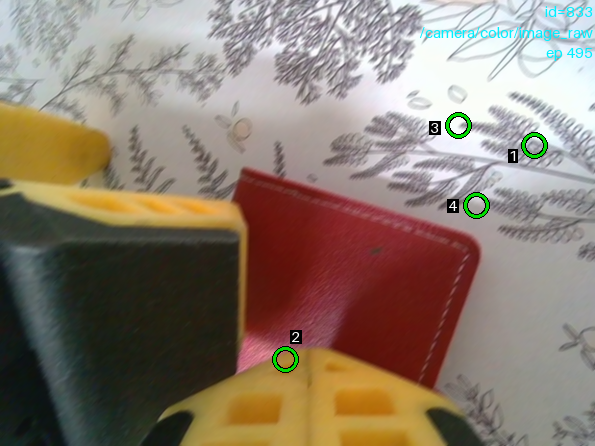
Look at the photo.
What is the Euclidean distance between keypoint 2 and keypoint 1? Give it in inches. 3.2 in
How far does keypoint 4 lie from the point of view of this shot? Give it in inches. 4.0 in
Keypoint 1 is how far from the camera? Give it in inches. 3.7 in
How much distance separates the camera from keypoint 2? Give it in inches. 3.3 in
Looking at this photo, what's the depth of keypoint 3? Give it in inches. 4.1 in
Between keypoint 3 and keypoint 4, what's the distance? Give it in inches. 0.9 in
